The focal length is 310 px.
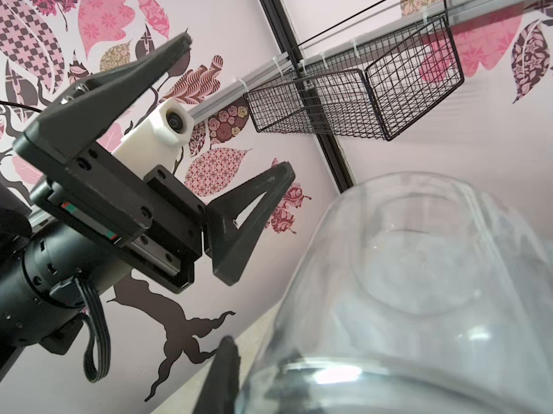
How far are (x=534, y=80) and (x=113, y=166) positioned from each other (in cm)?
47.7

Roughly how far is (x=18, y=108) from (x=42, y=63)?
8.4cm

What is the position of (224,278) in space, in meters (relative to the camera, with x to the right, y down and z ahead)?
(-0.033, 0.041, 0.197)

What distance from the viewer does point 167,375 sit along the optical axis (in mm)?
725

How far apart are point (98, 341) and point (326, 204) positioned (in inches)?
27.14

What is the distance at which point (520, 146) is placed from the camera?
0.439 meters

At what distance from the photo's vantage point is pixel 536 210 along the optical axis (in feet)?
1.546

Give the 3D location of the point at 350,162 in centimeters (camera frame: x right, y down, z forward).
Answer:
(17.6, -10.4, 74.9)

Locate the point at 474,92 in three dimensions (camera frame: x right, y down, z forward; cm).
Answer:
(28.0, -15.4, 44.2)

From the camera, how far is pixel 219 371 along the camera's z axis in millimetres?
80

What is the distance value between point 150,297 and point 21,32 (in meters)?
0.525

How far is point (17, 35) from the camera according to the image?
0.472 m

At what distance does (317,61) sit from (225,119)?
224mm

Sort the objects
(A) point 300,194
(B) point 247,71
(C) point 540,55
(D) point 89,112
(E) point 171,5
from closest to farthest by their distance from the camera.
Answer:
(D) point 89,112 → (C) point 540,55 → (E) point 171,5 → (B) point 247,71 → (A) point 300,194

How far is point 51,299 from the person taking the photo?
183 millimetres

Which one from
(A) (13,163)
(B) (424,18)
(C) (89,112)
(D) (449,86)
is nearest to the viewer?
(C) (89,112)

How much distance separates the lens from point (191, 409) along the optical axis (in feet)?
2.018

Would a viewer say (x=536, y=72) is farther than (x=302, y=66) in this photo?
No

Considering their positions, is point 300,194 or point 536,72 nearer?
point 536,72

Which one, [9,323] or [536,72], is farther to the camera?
[536,72]

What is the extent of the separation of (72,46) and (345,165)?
0.620m

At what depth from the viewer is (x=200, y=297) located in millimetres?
725

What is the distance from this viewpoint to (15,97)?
490 millimetres
